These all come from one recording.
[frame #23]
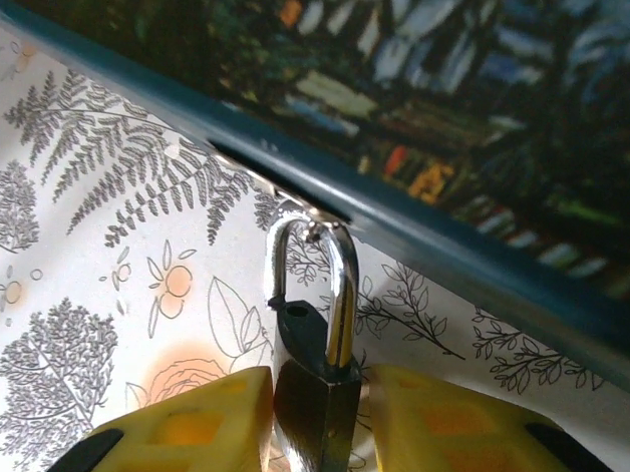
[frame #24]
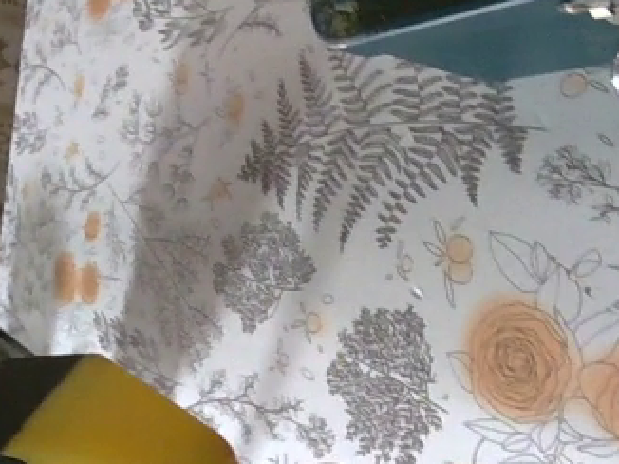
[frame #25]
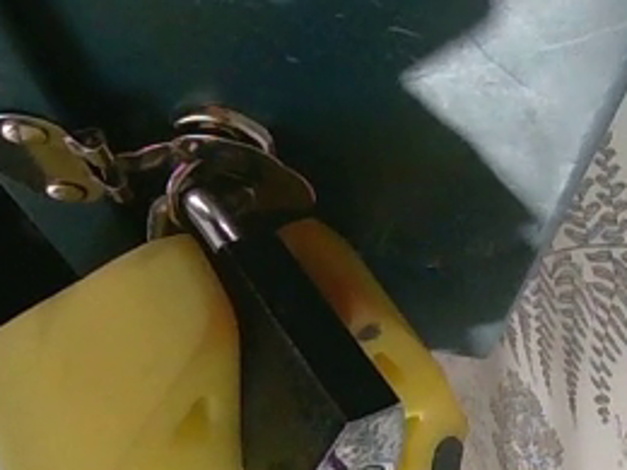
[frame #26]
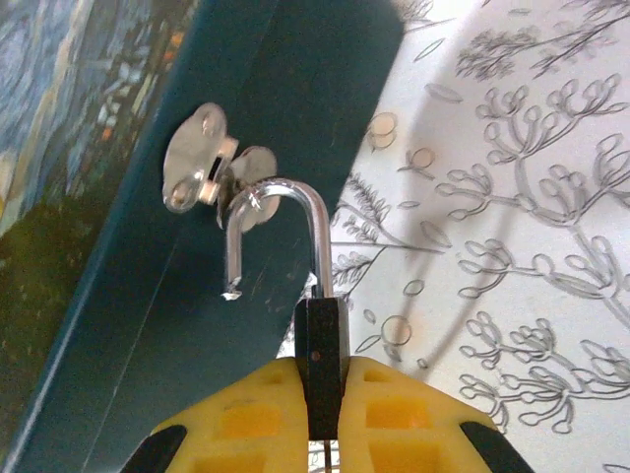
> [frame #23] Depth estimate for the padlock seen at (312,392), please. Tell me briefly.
Approximately 76 millimeters.
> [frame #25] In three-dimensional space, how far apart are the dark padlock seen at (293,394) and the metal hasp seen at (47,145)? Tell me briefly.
Around 40 millimeters.
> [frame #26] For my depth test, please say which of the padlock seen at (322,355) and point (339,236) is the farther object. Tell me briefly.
Point (339,236), by depth.
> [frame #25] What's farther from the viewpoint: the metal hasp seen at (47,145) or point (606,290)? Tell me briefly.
Point (606,290), I'd say.
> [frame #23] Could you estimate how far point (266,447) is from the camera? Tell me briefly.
Estimated at 89 millimeters.
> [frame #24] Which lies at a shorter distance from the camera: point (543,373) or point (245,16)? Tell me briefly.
Point (543,373) is closest.
